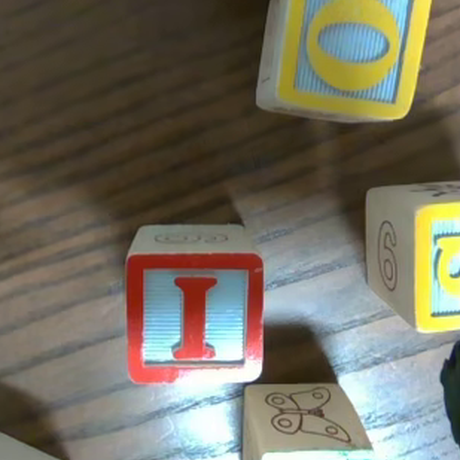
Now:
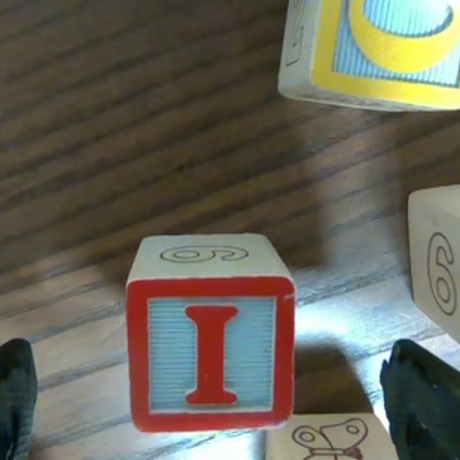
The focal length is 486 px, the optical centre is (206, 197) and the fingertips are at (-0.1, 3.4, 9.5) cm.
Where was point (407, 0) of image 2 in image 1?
[352, 34]
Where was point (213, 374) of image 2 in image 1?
[196, 332]
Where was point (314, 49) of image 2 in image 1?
[279, 72]
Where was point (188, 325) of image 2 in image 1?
[176, 292]
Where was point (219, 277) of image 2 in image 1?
[202, 253]
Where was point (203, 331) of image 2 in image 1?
[188, 297]
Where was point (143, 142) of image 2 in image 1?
[142, 145]
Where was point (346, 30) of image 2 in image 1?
[304, 57]
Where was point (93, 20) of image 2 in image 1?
[102, 43]
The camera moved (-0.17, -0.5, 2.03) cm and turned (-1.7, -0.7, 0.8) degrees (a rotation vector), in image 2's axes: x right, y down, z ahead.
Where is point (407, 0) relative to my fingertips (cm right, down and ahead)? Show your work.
In image 1: (352, 34)
Lens distortion: small
With the camera's turn undone = (352, 34) rotated by (1.7, 0.7, -0.8) degrees = (358, 15)
Parallax in x = 358 - 407 = -49 px
Pixels from centre = 358 - 206 = 152 px
Depth = (focal length · move right - pixels from centre · move ahead) / parallax = (486 · (-0.17) - 152 · 2.03) / (-49) = (-82.62 - 308.56) / (-49) = -391.18 / (-49) = 8.0 cm
Right of the camera = (x - centre x) · depth / focal length = (407 - 206) · 8.0 / 486 = 3.3 cm
Down from the camera = (y - centre y) · depth / focal length = (0 - 197) · 8.0 / 486 = -3.2 cm
From the fingertips = (right, down, depth) - fingertips = (3.3, -3.2, 8.0) - (-0.1, 3.4, 9.5) = (3.4, -6.6, -1.5) cm
Between the fingers? no
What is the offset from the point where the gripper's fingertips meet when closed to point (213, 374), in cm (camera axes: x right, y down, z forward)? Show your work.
In image 1: (196, 332)
Lens distortion: small
With the camera's turn undone = (196, 332) rotated by (1.7, 0.7, -0.8) degrees = (204, 317)
Parallax in y = 317 - 374 = -57 px
Pixels from centre = 317 - 197 = 120 px
Depth = (focal length · move down - pixels from centre · move ahead) / parallax = (486 · (-0.5) - 120 · 2.03) / (-57) = (-243 - 243.6) / (-57) = -486.6 / (-57) = 8.5 cm
Right of the camera = (x - centre x) · depth / focal length = (213 - 206) · 8.5 / 486 = 0.1 cm
Down from the camera = (y - centre y) · depth / focal length = (374 - 197) · 8.5 / 486 = 3.1 cm
From the fingertips = (right, down, depth) - fingertips = (0.1, 3.1, 8.5) - (-0.1, 3.4, 9.5) = (0.2, -0.3, -1.0) cm
Between the fingers? yes
